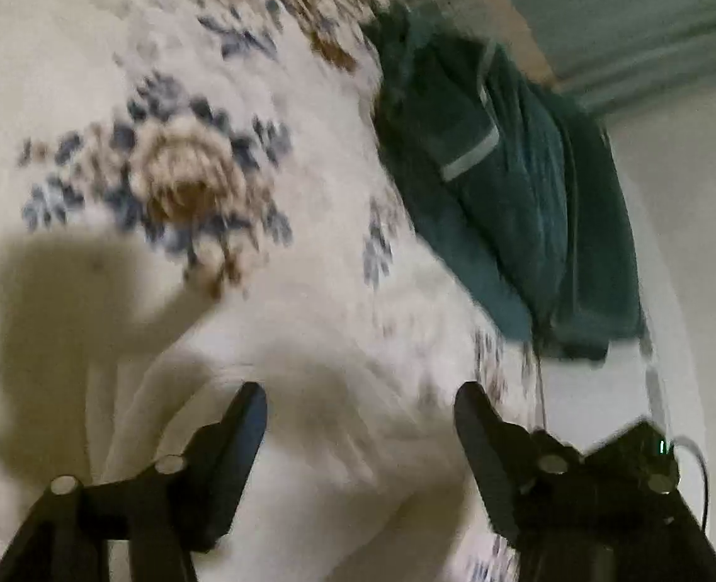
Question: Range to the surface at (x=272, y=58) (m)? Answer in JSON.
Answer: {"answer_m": 0.384}

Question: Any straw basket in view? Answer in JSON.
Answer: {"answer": false}

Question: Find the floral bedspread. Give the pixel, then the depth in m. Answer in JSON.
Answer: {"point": [103, 80], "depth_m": 0.217}

